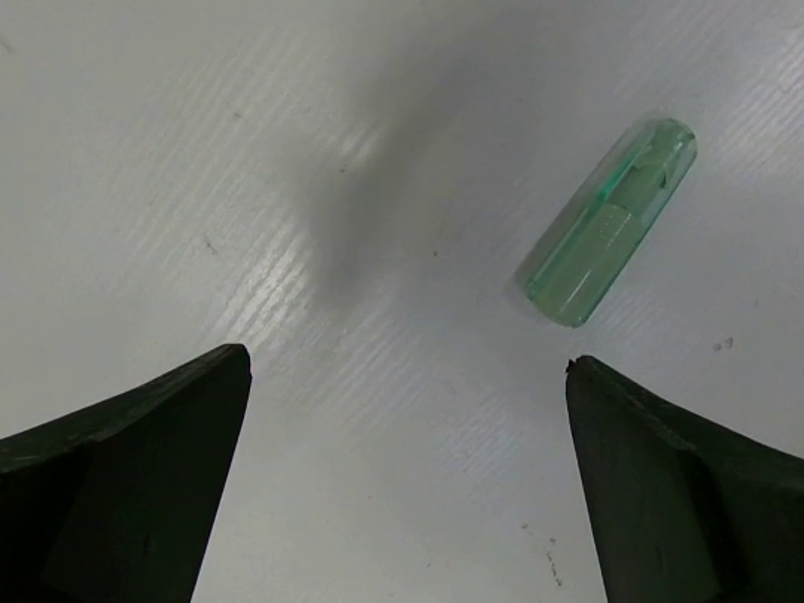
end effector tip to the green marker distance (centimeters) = 10.0
